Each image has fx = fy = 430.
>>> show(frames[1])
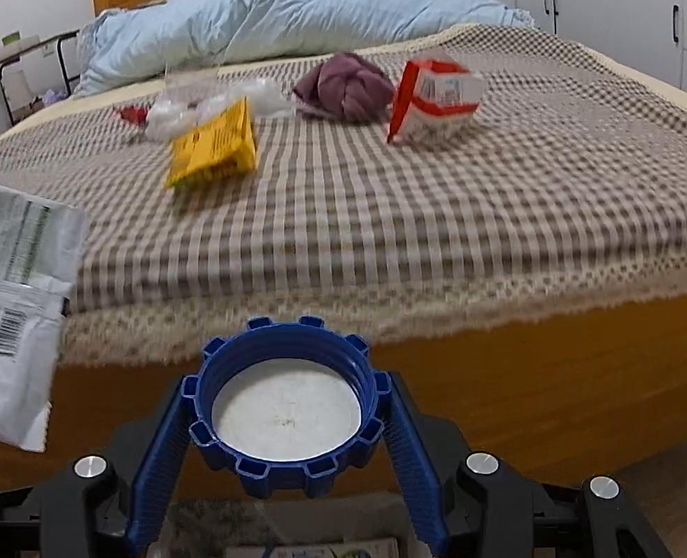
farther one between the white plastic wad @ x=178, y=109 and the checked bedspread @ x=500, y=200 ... The white plastic wad.
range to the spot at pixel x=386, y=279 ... 24 centimeters.
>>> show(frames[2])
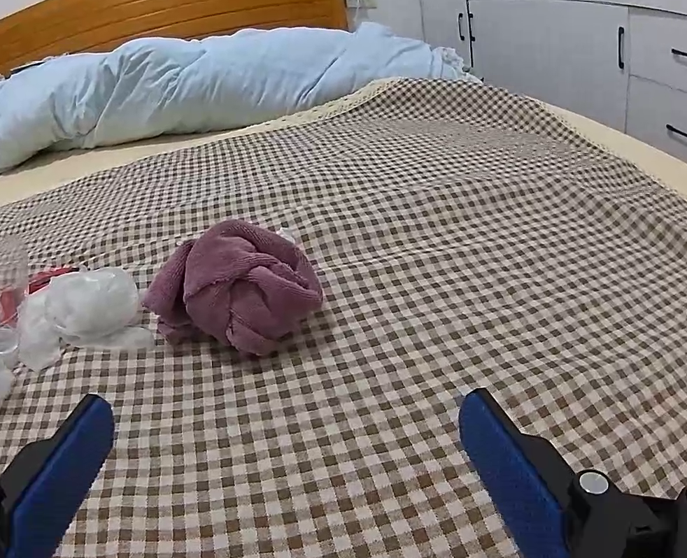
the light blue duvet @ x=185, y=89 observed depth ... 74 centimeters.
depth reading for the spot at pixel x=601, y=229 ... 36 centimeters.
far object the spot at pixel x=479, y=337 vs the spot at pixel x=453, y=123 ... The spot at pixel x=453, y=123.
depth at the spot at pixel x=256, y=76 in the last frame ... 76 centimeters.
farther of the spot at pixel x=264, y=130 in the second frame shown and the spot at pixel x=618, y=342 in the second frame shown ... The spot at pixel x=264, y=130 in the second frame shown.
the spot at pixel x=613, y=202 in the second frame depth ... 37 centimeters.
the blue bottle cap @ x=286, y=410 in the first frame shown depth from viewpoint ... 11 centimeters.
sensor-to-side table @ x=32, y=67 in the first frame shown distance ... 160 centimeters.
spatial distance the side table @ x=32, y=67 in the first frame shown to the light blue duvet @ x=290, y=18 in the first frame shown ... 167 centimeters.
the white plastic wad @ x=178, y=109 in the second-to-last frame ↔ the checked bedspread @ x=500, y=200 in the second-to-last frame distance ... 35 centimeters.
